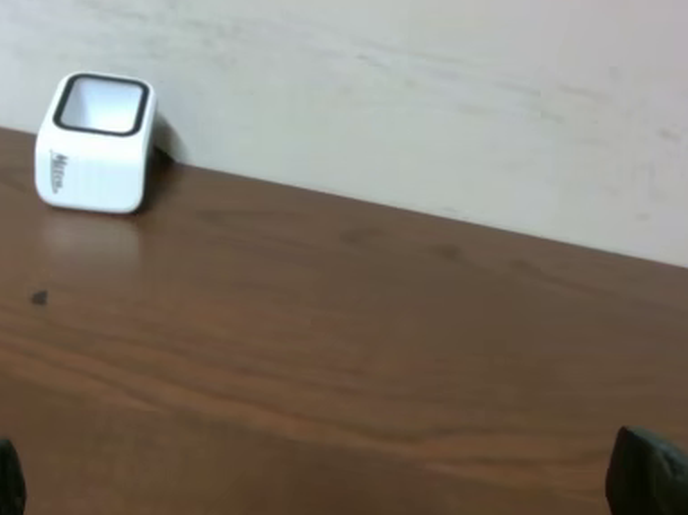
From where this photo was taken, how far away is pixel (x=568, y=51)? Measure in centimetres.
53 cm
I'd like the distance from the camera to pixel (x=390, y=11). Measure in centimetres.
52 cm
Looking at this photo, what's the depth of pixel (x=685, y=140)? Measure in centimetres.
57 cm
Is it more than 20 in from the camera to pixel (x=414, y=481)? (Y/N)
N
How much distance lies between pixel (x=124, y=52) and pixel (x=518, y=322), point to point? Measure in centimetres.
43 cm
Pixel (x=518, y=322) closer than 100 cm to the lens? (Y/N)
Y
